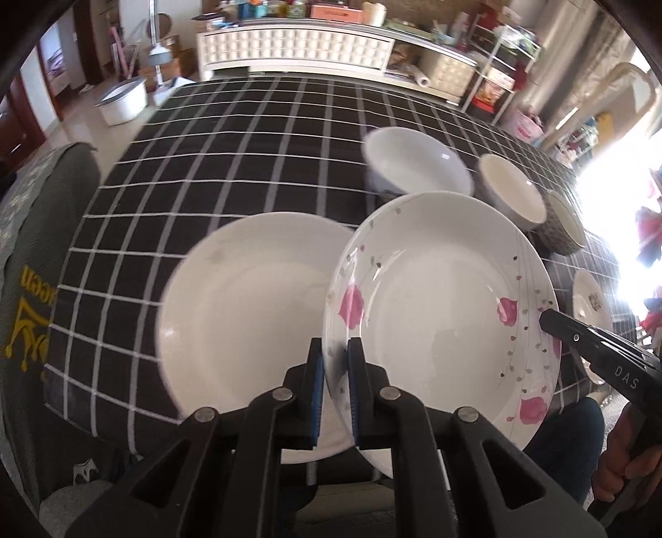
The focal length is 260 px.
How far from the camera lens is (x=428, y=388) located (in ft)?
0.453

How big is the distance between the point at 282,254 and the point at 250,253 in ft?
0.081

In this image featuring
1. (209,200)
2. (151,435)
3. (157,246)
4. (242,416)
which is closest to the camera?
(242,416)

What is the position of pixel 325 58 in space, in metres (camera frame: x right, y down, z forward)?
(-0.062, -1.296, 1.090)

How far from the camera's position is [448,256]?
0.533 ft

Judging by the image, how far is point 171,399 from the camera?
0.496 ft

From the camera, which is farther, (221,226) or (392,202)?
(221,226)

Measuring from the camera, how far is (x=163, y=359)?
13.1cm

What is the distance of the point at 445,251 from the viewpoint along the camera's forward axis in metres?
0.162

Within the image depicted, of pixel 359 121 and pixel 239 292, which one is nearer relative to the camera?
pixel 239 292

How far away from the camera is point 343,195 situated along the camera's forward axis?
0.255 meters

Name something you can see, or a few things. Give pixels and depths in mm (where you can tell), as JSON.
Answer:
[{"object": "white cabinet", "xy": [298, 45]}, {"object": "plain white plate", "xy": [244, 314], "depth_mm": 176}]

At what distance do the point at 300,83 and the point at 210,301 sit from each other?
419 millimetres

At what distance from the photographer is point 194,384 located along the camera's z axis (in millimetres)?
140

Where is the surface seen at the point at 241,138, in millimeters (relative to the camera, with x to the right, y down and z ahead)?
(-120, -178, 273)

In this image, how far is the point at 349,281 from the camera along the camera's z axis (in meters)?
0.127

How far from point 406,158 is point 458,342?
8.08 inches

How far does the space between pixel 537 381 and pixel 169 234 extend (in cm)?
34.5
